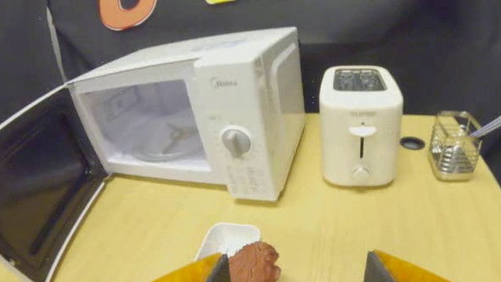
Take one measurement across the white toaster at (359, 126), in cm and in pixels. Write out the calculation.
Physical size ≈ 12.4 cm
Edge pixels: (320, 126), (401, 126)
Size in the image = 401 − 320 = 81 px
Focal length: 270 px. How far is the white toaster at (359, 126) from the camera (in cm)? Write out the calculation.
Distance = focal length × physical size / size in the image = 270 × 12.4 / 81 = 41.3 cm
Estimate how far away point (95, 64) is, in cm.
76.8
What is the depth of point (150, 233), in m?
0.384
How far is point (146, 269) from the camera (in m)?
0.318
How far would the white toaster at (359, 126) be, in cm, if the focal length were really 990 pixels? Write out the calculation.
Distance = focal length × physical size / size in the image = 990 × 12.4 / 81 = 151.6 cm
